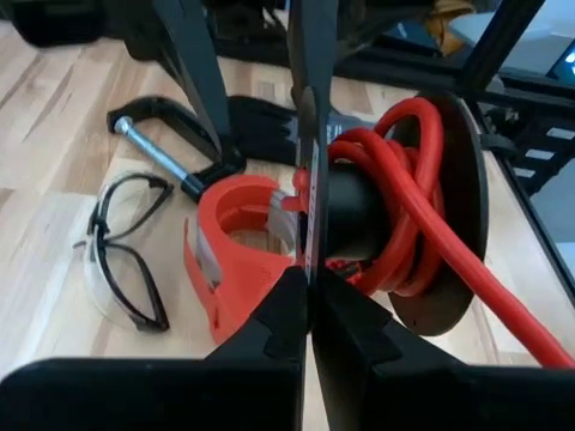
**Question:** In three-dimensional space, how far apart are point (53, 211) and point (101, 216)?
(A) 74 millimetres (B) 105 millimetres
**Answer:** A

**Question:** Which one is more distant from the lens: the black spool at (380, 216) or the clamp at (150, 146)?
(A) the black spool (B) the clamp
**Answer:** B

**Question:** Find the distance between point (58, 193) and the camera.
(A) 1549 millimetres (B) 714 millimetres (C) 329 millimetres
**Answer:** C

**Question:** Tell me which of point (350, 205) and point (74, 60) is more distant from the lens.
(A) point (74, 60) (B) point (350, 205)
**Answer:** A

